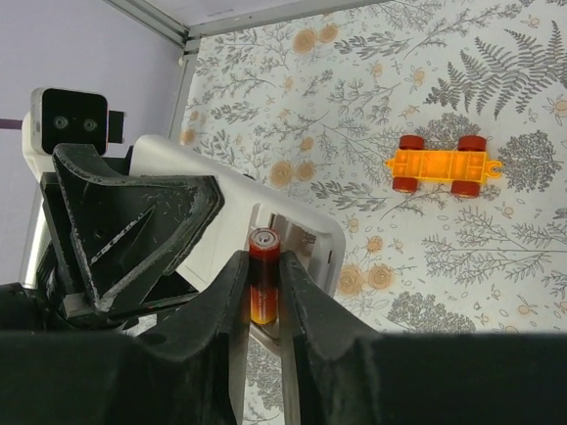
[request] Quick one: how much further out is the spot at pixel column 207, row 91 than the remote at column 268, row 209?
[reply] 57.7cm.
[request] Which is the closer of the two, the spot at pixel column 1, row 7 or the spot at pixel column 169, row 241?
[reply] The spot at pixel column 169, row 241.
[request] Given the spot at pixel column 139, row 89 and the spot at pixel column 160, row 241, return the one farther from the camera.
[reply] The spot at pixel column 139, row 89.
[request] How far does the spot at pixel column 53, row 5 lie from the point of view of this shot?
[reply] 64.3cm.
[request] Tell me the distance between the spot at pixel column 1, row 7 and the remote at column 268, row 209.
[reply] 66.2cm.
